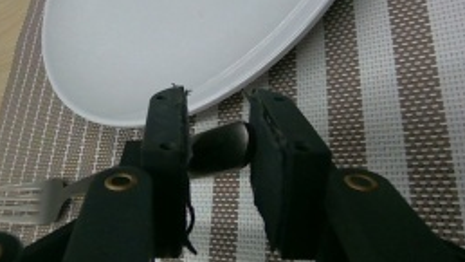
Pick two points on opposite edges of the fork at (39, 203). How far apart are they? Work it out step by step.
Actual size ≈ 2.3 cm
Edges: (36, 182), (43, 223)
Apparent size = sqrt((43 - 36)^2 + (223 - 182)^2) = 42 px
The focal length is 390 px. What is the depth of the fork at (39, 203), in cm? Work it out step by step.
Depth = focal length * actual size / apparent size = 390 * 2.3 / 42 = 21.4 cm
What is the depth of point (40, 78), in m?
0.264
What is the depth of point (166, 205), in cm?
7.0
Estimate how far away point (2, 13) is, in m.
0.344
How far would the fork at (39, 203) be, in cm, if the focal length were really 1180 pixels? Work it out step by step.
Depth = focal length * actual size / apparent size = 1180 * 2.3 / 42 = 64.6 cm
